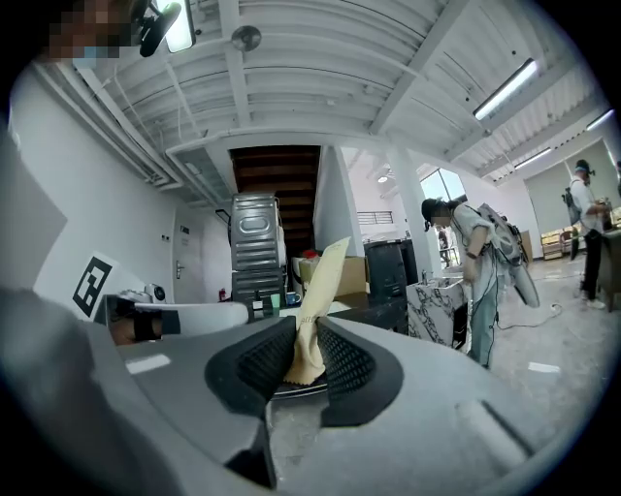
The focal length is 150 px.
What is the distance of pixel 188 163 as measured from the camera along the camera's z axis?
1.476 metres

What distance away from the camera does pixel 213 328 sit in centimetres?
10.2

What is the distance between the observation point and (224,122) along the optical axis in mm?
1304

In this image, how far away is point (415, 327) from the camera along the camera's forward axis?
1096 millimetres

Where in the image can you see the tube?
[319, 292]

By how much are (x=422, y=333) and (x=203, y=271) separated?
13.305 feet

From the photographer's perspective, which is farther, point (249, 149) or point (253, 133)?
point (249, 149)

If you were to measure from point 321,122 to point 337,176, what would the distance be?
2.339 feet

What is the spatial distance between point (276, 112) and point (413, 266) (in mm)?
2673

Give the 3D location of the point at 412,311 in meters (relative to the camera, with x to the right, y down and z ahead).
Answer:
(0.995, 0.634, 1.153)

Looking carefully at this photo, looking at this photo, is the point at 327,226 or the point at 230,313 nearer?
the point at 230,313

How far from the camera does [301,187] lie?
90.28 inches

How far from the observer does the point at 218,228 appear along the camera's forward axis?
3236mm

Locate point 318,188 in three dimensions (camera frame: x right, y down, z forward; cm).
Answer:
(18.9, -102.5, 254.4)

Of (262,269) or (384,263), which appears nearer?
(262,269)

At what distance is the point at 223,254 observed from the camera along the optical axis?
10.457ft

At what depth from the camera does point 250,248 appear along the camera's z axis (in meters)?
1.379

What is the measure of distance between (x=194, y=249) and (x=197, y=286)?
0.814 metres
